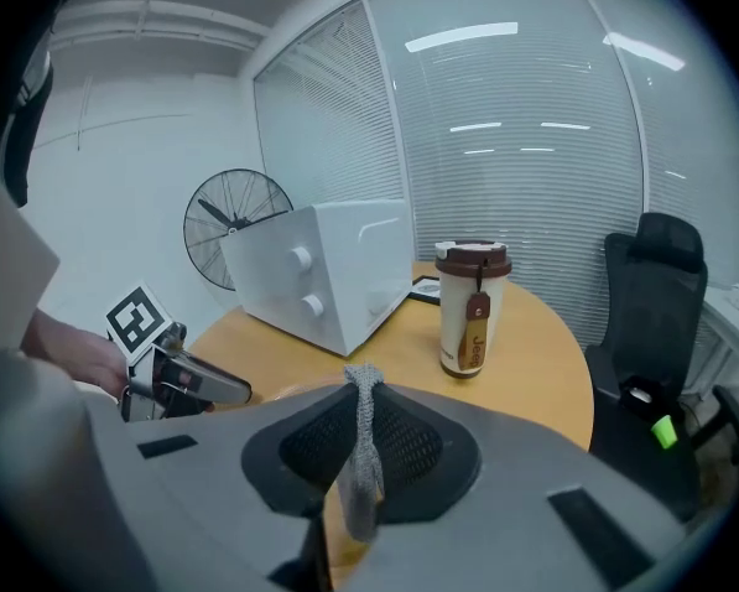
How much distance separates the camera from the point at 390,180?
80.3cm

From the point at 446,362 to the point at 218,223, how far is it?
1348 mm

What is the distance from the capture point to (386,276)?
380mm

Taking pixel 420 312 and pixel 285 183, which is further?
pixel 285 183

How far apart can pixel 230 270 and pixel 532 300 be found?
844 mm

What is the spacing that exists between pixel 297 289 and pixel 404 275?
0.26m

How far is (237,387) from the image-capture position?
0.603 feet

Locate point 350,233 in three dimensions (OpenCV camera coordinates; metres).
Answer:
(-0.028, -0.093, 0.269)

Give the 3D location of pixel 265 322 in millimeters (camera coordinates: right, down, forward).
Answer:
(-297, 77, 490)

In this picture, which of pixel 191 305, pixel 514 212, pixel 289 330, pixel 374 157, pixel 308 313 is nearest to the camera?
pixel 308 313

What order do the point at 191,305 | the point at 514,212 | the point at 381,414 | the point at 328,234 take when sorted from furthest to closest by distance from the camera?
the point at 191,305 > the point at 514,212 > the point at 328,234 > the point at 381,414

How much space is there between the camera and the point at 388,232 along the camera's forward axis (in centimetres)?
36.1

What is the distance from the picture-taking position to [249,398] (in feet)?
0.64

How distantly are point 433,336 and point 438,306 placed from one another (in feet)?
0.40

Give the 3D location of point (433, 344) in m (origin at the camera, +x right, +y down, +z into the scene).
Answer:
(0.119, 0.091, 0.332)

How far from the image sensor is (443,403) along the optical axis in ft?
0.25

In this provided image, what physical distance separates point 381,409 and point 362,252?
249 mm

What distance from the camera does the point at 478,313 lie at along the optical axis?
0.600 feet

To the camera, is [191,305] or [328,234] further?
[191,305]

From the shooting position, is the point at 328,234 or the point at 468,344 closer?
the point at 468,344

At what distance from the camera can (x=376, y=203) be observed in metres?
0.32

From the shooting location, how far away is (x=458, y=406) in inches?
2.82

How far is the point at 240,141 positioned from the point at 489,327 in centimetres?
186.9
